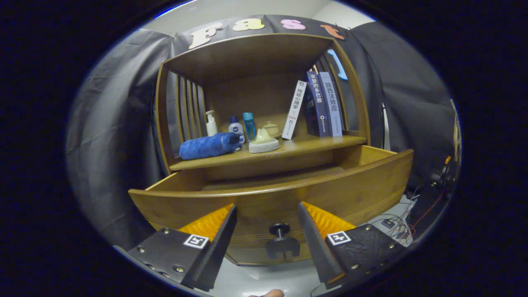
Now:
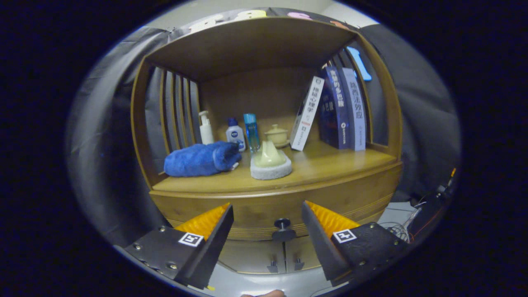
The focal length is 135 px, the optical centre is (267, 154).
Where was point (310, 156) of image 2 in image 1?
[296, 141]
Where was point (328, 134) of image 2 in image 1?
[312, 126]
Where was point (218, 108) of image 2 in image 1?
[221, 108]
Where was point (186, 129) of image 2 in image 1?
[195, 125]
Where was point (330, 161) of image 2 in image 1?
[310, 142]
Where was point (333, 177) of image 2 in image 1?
[309, 149]
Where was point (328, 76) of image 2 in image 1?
[309, 79]
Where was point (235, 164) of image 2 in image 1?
[237, 148]
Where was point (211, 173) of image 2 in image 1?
[219, 154]
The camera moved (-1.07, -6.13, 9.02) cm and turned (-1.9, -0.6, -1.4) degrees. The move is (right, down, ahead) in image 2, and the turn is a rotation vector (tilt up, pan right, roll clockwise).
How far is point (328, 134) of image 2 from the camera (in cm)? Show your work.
Match in image 1: (312, 126)
Lens distortion: too large to triangulate
Depth by eye ≈ 39.4 cm
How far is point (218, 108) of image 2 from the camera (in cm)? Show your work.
Match in image 1: (221, 108)
Lens distortion: too large to triangulate
Depth by eye ≈ 50.0 cm
